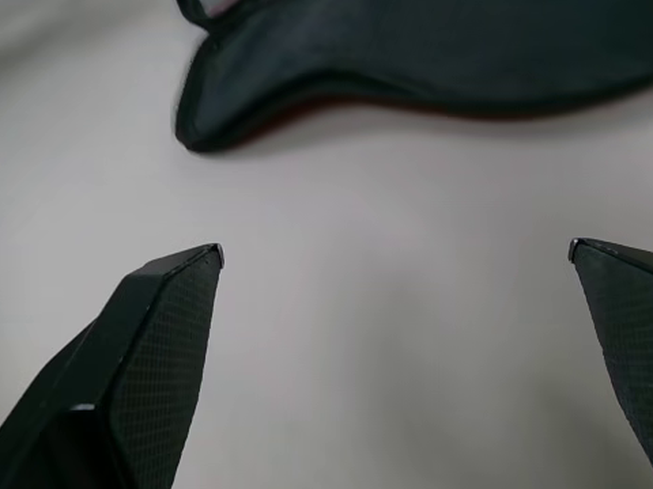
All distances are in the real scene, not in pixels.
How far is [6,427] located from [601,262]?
9.1 cm

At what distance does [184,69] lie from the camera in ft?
1.051

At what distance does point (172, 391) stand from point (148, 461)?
0.010 m

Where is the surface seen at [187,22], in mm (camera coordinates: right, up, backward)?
(-94, 150, -354)

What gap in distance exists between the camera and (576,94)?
19.6 cm

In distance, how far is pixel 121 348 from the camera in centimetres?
6.6

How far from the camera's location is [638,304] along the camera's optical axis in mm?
80

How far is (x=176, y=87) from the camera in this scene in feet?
1.025

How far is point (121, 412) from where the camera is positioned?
0.063 metres

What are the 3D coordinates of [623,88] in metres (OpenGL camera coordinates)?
(0.110, 0.058, -0.193)

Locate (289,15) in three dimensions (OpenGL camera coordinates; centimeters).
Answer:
(-2.0, 12.3, -28.1)

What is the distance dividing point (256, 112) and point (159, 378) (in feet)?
0.638

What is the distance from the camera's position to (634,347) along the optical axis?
8.2 centimetres

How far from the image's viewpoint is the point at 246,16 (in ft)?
0.979

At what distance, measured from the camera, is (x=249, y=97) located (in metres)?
0.252
